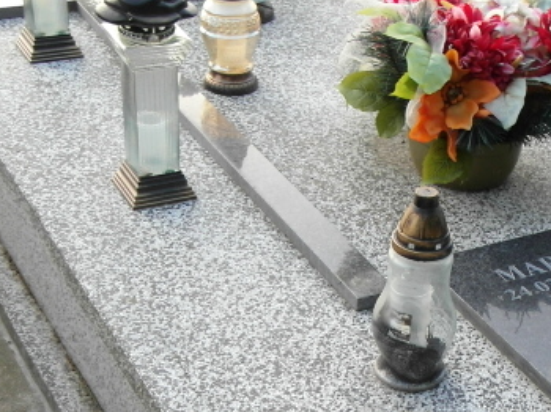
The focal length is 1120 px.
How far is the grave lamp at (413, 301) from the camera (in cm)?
133.0
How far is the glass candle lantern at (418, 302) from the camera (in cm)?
133.0
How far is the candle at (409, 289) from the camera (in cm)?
133.0
